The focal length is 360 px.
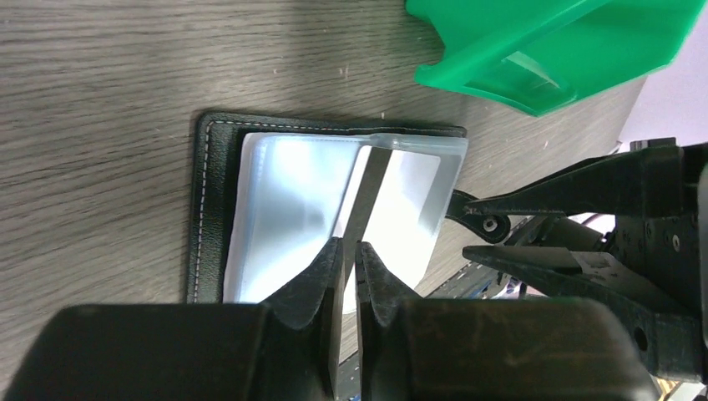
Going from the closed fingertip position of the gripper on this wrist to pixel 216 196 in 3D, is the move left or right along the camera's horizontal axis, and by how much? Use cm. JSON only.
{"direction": "left", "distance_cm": 4.4}

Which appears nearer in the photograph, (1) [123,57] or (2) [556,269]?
(1) [123,57]

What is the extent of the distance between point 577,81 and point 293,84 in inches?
6.08

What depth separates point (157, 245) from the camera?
0.12 metres

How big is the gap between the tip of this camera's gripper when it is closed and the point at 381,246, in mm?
47

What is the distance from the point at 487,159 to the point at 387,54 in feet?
0.49

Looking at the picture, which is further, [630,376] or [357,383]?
[357,383]

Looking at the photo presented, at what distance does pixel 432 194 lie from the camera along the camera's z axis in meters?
0.20

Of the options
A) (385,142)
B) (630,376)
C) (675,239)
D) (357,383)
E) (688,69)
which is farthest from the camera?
(688,69)

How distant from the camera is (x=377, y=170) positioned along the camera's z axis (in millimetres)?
166

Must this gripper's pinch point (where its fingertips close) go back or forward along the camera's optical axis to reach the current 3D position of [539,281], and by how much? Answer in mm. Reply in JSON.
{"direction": "forward", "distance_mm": 23}

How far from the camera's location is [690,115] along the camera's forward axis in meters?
0.55

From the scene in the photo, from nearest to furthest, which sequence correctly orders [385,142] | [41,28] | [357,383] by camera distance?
[41,28] < [385,142] < [357,383]

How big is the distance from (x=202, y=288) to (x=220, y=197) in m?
0.04

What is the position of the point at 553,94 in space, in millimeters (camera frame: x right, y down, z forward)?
(105, -57, 188)

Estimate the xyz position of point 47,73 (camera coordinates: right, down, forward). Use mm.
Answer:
(-69, -29, 81)

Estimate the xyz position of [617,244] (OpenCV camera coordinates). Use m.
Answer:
(0.138, 0.022, 0.186)

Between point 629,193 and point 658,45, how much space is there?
9.7 centimetres

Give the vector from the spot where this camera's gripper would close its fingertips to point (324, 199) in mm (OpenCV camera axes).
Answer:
(-10, -19, 3)

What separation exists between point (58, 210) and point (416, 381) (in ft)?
0.34

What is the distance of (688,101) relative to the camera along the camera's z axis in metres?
0.54

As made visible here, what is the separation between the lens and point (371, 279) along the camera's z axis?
98 mm

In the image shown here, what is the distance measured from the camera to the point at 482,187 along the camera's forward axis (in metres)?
0.29

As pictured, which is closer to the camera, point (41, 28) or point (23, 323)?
point (41, 28)

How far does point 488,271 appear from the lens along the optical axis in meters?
0.40

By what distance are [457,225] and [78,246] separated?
242 millimetres

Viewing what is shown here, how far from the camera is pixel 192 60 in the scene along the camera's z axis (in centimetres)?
10.0
